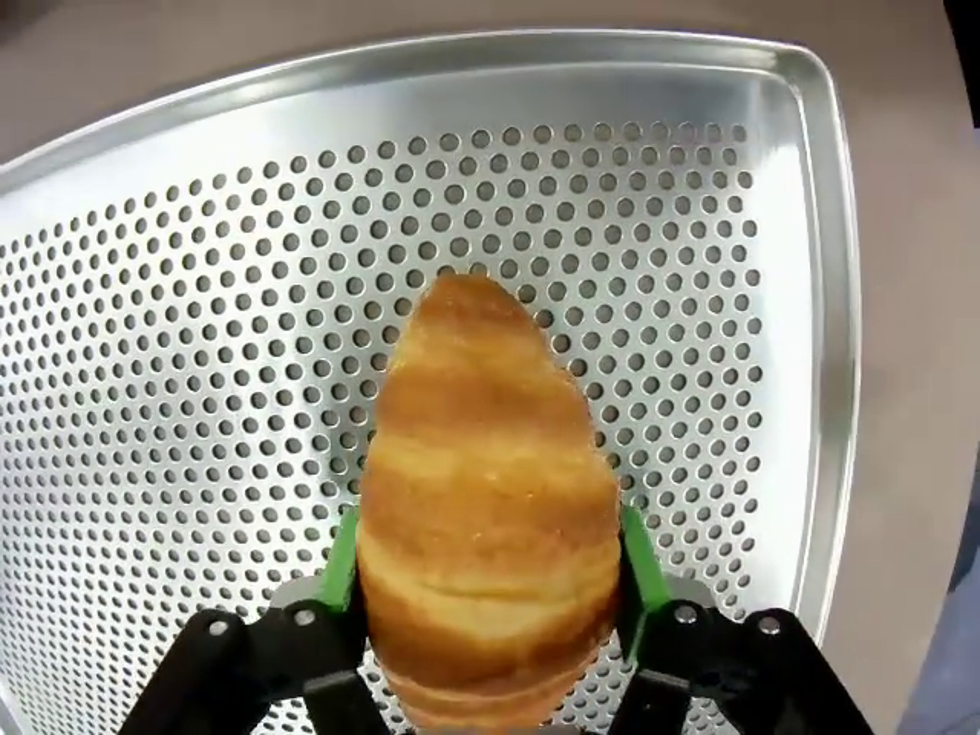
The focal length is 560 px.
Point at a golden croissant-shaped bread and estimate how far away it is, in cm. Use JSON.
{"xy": [487, 544], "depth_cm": 9.7}
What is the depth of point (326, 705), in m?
0.08
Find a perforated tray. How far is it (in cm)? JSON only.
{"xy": [219, 253], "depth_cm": 14.1}
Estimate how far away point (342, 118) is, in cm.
13.4
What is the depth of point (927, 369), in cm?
15.1
